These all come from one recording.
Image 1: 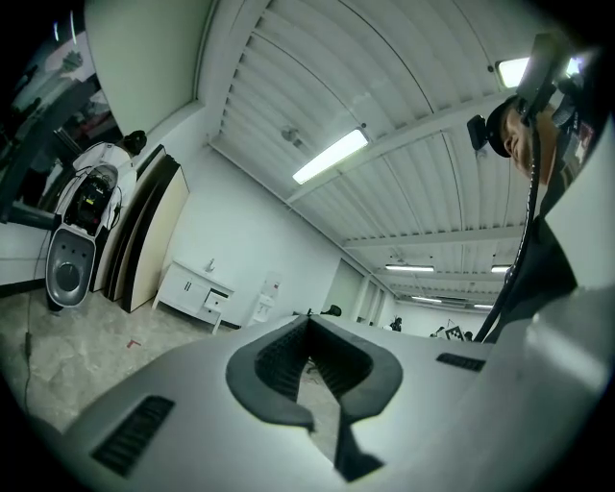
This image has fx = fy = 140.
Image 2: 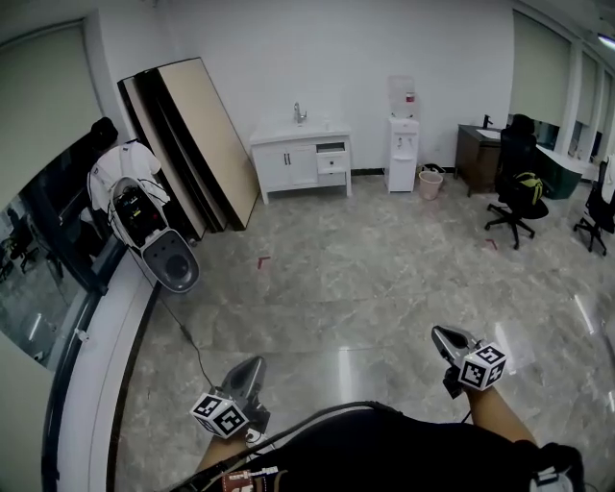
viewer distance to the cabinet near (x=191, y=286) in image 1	171cm
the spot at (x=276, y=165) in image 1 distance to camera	245cm
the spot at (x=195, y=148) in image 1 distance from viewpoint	192cm
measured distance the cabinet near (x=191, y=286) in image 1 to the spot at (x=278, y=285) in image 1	143cm
